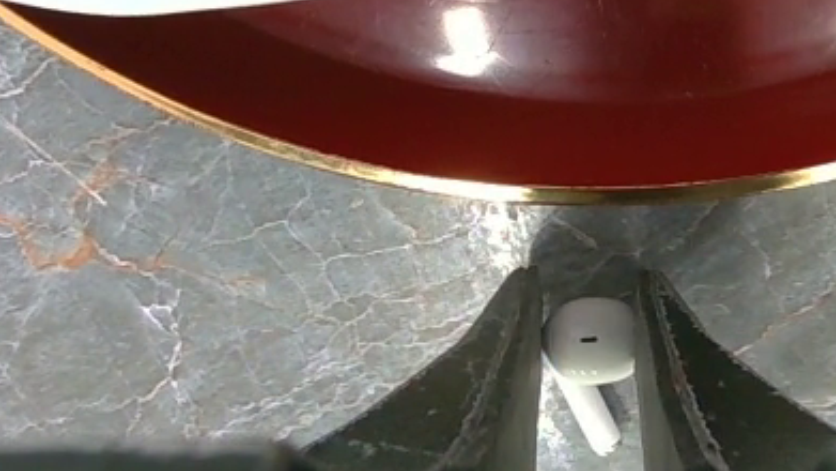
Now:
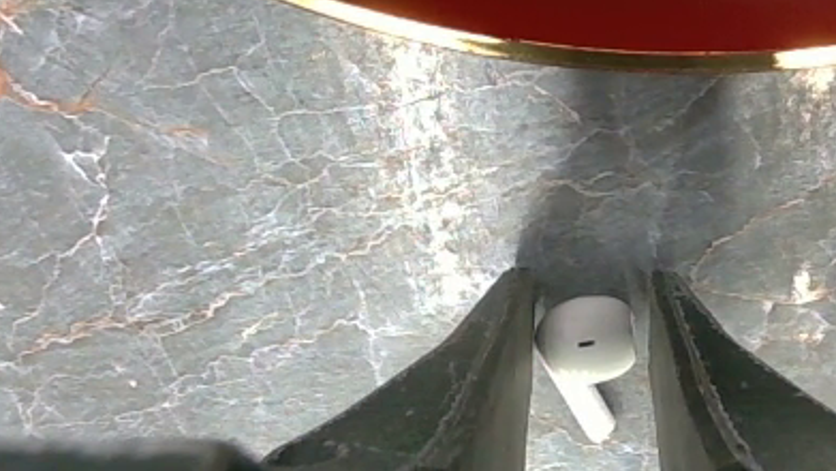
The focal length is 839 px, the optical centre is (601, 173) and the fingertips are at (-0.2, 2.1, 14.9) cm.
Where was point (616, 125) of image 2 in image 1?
[631, 247]
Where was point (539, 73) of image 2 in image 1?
[555, 206]
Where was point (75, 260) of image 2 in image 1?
[154, 403]
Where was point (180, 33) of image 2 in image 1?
[238, 193]
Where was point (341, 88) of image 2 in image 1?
[379, 232]
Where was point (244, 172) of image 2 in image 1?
[298, 313]
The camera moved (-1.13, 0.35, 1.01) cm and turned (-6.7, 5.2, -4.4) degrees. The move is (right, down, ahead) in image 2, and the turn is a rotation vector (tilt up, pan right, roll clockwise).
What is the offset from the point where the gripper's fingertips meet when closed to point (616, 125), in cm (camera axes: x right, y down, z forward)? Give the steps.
Match in image 1: (631, 247)
Lens distortion: small
With the camera's turn undone = (631, 247) rotated by (6.7, -5.2, 4.4) degrees = (553, 148)
Parallax in x = 553 - 616 = -63 px
Pixels from centre = 553 - 601 = -48 px
Depth = (focal length · move right - pixels from centre · move ahead) / parallax = (839 · (-1.13) - (-48) · 1.01) / (-63) = (-948.07 - (-48.48)) / (-63) = -899.59 / (-63) = 14.3 cm
Right of the camera = (x - centre x) · depth / focal length = (616 - 601) · 14.3 / 839 = 0.3 cm
Down from the camera = (y - centre y) · depth / focal length = (125 - 173) · 14.3 / 839 = -0.8 cm
From the fingertips = (right, down, depth) - fingertips = (0.3, -0.8, 14.3) - (-0.2, 2.1, 14.9) = (0.5, -2.9, -0.6) cm
Is that point where the fingertips would close? no
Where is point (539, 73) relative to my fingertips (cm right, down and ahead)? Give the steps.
Match in image 1: (555, 206)
Lens distortion: small
With the camera's turn undone = (555, 206) rotated by (6.7, -5.2, 4.4) degrees = (479, 101)
Parallax in x = 479 - 539 = -60 px
Pixels from centre = 479 - 601 = -122 px
Depth = (focal length · move right - pixels from centre · move ahead) / parallax = (839 · (-1.13) - (-122) · 1.01) / (-60) = (-948.07 - (-123.22)) / (-60) = -824.85 / (-60) = 13.7 cm
Right of the camera = (x - centre x) · depth / focal length = (539 - 601) · 13.7 / 839 = -1.0 cm
Down from the camera = (y - centre y) · depth / focal length = (73 - 173) · 13.7 / 839 = -1.6 cm
From the fingertips = (right, down, depth) - fingertips = (-1.0, -1.6, 13.7) - (-0.2, 2.1, 14.9) = (-0.8, -3.7, -1.2) cm
Is that point where the fingertips would close? no
